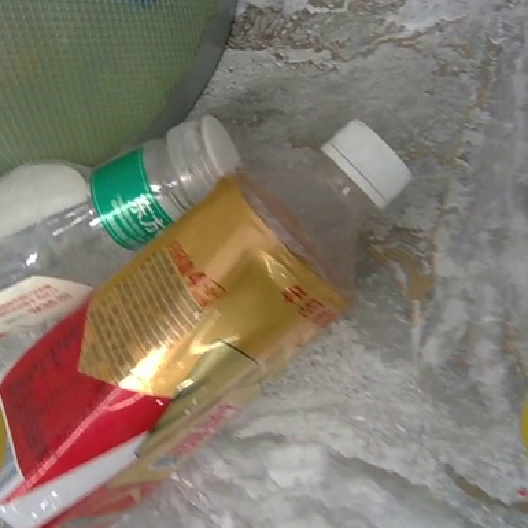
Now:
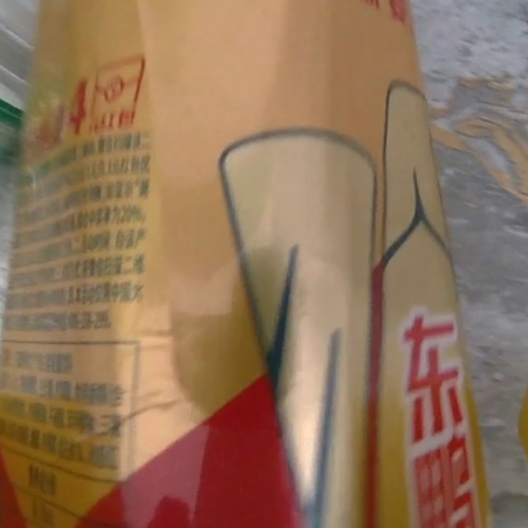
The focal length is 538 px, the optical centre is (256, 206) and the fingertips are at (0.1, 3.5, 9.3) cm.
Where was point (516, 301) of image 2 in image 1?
[389, 355]
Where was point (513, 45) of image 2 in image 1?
[428, 213]
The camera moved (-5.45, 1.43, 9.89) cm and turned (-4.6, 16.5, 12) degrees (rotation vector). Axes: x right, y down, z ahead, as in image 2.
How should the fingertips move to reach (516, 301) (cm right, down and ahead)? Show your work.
Same point in image 1: (389, 355)
Lens distortion: small
Corrected for the turn = (389, 355) rotated by (4.6, -16.5, -12) degrees = (254, 292)
Shift in x = 254 - 516 = -262 px
Pixels from centre = 254 - 256 = -2 px
Depth = (focal length * move right - pixels from centre * move ahead) / shift = (538 * (-5.45) - (-2) * 9.89) / (-262) = (-2932.1 - (-19.78)) / (-262) = -2912.32 / (-262) = 11.1 cm
Right of the camera = (x - centre x) * depth / focal length = (516 - 256) * 11.1 / 538 = 5.4 cm
Down from the camera = (y - centre y) * depth / focal length = (301 - 206) * 11.1 / 538 = 2.0 cm
Offset = (right, down, depth) - fingertips = (5.4, 2.0, 11.1) - (0.1, 3.5, 9.3) = (5.3, -1.5, 1.8) cm
Between the fingers? no
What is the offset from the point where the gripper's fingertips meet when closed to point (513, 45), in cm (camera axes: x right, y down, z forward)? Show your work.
Same point in image 1: (428, 213)
Lens distortion: small
Corrected for the turn = (428, 213) rotated by (4.6, -16.5, -12) degrees = (262, 152)
Shift in x = 262 - 513 = -251 px
Pixels from centre = 262 - 256 = 6 px
Depth = (focal length * move right - pixels from centre * move ahead) / shift = (538 * (-5.45) - 6 * 9.89) / (-251) = (-2932.1 - 59.34) / (-251) = -2991.44 / (-251) = 11.9 cm
Right of the camera = (x - centre x) * depth / focal length = (513 - 256) * 11.9 / 538 = 5.7 cm
Down from the camera = (y - centre y) * depth / focal length = (45 - 206) * 11.9 / 538 = -3.6 cm
Offset = (right, down, depth) - fingertips = (5.7, -3.6, 11.9) - (0.1, 3.5, 9.3) = (5.6, -7.1, 2.6) cm
Between the fingers? no
